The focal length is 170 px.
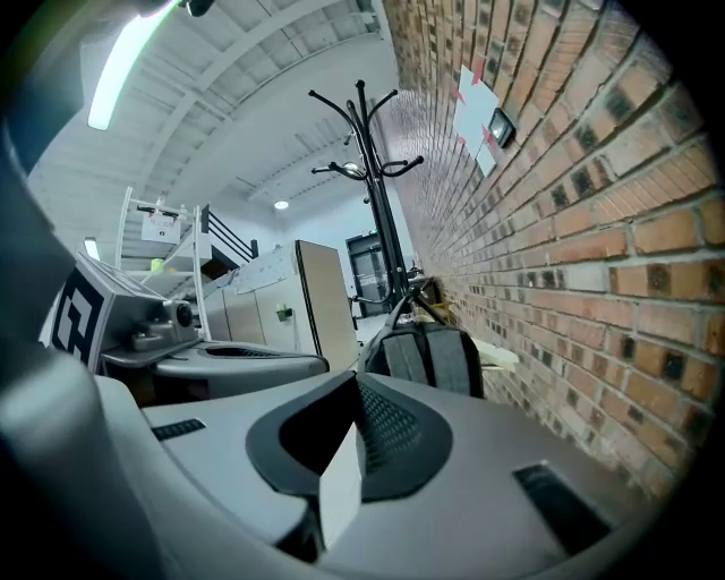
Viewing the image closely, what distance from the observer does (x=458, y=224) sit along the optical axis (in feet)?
3.054

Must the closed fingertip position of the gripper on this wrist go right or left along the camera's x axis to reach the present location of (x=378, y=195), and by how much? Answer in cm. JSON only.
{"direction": "right", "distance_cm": 5.2}

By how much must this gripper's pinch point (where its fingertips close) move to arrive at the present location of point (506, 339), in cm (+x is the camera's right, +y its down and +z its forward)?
(63.1, 15.7, 48.5)

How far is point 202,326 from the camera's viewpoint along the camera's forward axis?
35.58 inches

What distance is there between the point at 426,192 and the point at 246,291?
98.18 inches

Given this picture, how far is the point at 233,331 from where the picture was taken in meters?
2.260

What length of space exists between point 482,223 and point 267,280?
7.005 feet

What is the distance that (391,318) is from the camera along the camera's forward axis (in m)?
0.324

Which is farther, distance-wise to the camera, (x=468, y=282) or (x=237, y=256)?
(x=237, y=256)

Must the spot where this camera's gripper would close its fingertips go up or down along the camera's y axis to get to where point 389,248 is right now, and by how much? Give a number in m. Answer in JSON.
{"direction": "up", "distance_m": 0.155}

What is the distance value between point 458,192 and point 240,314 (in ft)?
9.208

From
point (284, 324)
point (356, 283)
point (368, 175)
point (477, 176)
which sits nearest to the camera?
point (368, 175)

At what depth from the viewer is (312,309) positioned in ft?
5.944

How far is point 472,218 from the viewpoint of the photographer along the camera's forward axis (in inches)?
27.64

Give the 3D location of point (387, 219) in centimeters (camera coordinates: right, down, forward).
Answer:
(6.6, -17.6, 40.4)

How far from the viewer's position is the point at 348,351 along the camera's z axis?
223.6 cm

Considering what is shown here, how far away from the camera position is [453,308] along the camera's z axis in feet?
4.982

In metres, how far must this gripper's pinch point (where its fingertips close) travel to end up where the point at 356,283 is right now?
5.403

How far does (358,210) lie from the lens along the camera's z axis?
17.033 feet

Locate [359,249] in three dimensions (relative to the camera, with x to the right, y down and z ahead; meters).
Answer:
(-0.050, -1.302, 5.408)

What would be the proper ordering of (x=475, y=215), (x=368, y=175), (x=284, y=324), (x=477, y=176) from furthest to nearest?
(x=284, y=324), (x=475, y=215), (x=477, y=176), (x=368, y=175)

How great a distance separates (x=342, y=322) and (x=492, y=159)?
2179 millimetres

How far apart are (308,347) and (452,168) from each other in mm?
1953

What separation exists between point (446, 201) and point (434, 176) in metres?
0.248

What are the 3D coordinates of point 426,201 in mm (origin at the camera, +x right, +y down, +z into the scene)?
(660, -904, 1561)

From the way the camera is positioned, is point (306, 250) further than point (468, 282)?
Yes

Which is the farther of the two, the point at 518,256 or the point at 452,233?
the point at 452,233
